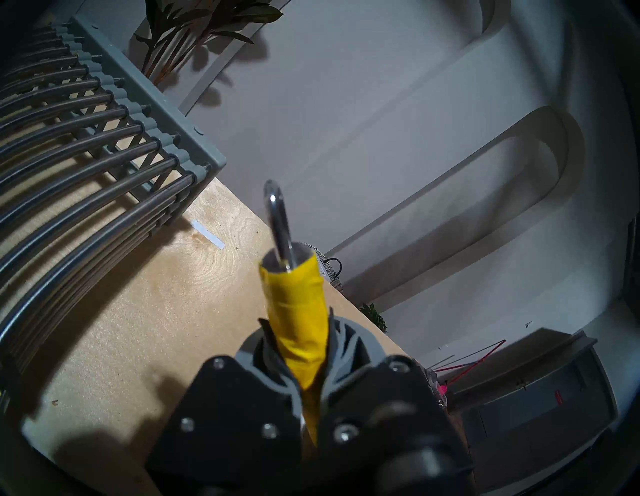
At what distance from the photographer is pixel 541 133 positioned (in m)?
1.355

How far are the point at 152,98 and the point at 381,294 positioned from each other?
7.369 ft

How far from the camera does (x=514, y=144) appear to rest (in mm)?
1428

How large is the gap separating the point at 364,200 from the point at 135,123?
1460 millimetres

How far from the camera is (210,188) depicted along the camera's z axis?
308mm

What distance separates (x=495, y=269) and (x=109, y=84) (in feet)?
7.459

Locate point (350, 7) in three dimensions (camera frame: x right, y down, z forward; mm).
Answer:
(190, -1272, 1083)

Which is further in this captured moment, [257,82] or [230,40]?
[257,82]

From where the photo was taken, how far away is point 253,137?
4.933 feet

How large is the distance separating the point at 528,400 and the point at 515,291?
8.025ft

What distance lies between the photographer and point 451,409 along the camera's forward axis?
3.067m

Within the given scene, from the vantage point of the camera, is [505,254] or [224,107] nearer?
[224,107]

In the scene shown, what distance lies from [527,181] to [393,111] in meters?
1.225

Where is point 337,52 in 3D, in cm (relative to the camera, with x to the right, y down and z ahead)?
(12.6, -107.0, 122.3)

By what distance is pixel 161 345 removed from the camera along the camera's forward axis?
165 millimetres

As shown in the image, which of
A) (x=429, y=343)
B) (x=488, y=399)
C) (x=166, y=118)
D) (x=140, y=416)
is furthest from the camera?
(x=488, y=399)

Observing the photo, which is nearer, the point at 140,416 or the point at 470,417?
the point at 140,416

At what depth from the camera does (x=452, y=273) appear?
1815mm

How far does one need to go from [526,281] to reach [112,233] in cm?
258.9

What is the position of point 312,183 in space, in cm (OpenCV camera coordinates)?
(-1.3, -38.8, 148.3)

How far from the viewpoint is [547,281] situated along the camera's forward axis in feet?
5.991

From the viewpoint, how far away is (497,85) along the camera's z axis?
109.1cm

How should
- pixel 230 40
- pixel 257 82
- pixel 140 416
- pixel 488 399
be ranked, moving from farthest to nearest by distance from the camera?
pixel 488 399
pixel 257 82
pixel 230 40
pixel 140 416
